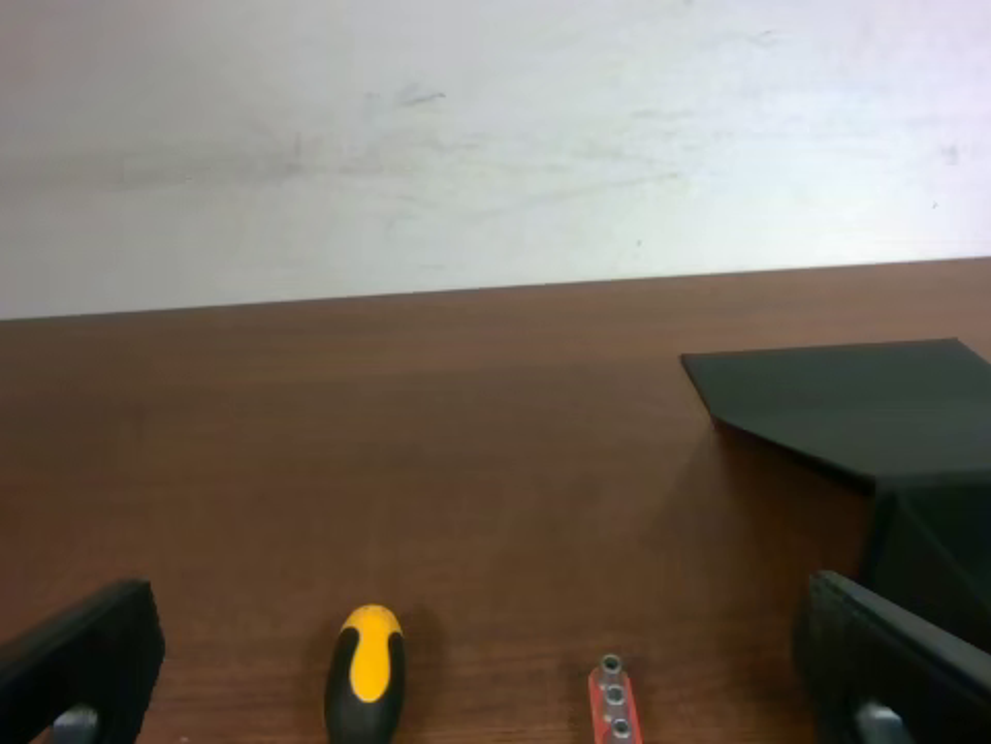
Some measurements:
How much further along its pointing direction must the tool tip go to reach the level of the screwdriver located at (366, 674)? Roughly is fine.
That'd be 0.10 m.
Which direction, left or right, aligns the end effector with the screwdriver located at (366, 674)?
Left, as far as I can tell.
